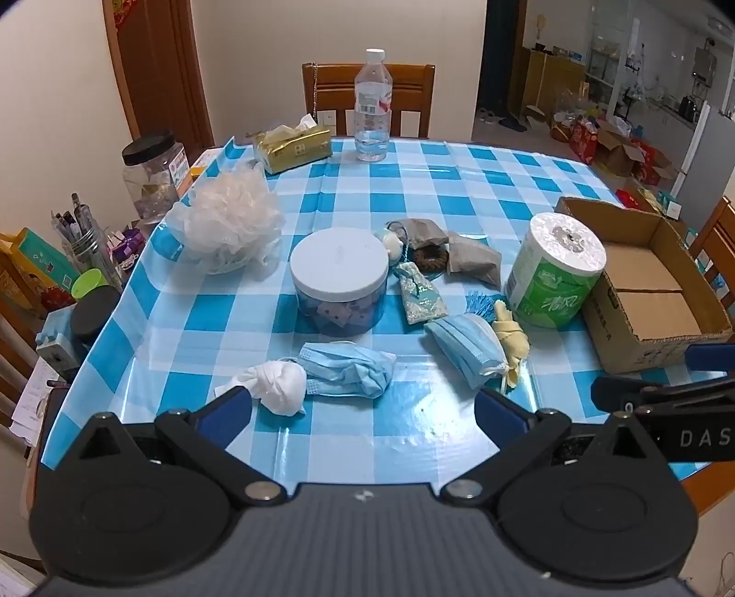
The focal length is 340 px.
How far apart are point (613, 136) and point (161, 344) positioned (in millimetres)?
3500

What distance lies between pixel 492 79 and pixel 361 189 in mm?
3723

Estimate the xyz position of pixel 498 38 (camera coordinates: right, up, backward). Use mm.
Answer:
(1457, 2938, -2657)

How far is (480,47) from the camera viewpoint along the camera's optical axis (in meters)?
1.539

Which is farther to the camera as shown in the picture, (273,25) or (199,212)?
(273,25)

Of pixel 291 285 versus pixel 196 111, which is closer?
pixel 291 285

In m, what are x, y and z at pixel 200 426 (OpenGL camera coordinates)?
(-0.051, -0.037, -0.094)

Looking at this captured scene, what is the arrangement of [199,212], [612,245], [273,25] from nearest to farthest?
[199,212]
[612,245]
[273,25]

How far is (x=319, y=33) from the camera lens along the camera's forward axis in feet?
4.937

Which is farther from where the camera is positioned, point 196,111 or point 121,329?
point 196,111

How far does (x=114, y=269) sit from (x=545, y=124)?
391.2 cm

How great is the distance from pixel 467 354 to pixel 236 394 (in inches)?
8.86

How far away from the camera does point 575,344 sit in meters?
0.343

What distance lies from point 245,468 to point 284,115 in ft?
7.502

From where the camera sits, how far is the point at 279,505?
54 mm

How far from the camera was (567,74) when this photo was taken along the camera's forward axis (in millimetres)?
2528

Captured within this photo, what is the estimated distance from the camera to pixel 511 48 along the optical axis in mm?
2723

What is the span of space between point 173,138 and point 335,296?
396 mm

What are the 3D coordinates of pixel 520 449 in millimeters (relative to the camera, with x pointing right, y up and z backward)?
(37, -34, -70)

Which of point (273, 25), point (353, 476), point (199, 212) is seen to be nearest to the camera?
point (353, 476)

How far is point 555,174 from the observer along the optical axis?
2.035 feet

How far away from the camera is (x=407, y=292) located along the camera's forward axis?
36.8cm

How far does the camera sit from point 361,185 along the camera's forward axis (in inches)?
21.66
